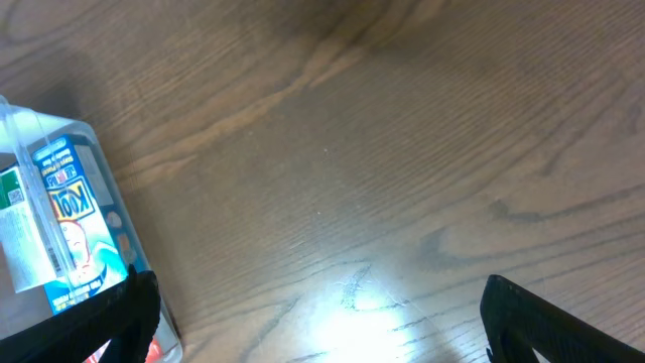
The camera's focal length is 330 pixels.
> After going 500mm forward, am I still short of the container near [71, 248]?
No.
> So is the container left of the fingers, or right of them? Tell me briefly.
From what I can see, left.
